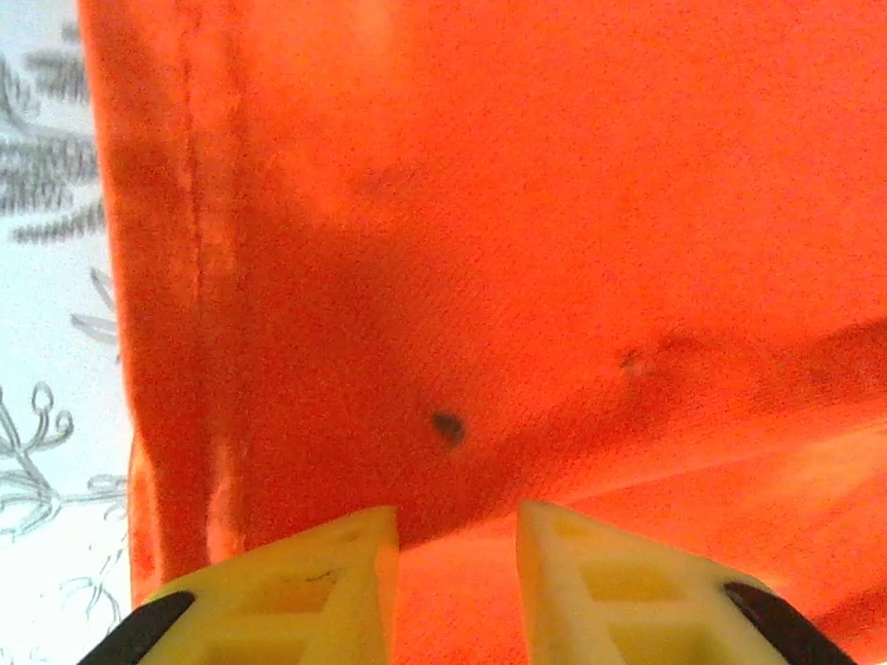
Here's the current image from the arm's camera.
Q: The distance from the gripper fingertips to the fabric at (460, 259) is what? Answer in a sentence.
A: I'd put it at 56 mm.
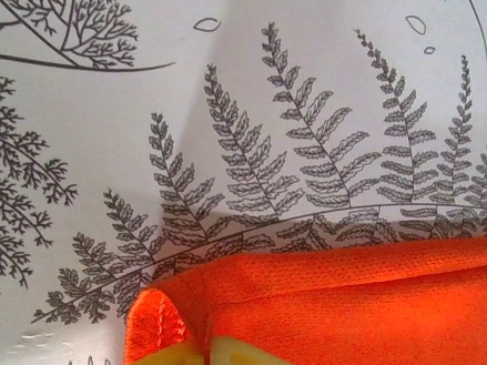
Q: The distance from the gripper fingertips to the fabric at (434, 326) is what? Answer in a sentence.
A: I'd put it at 91 mm.
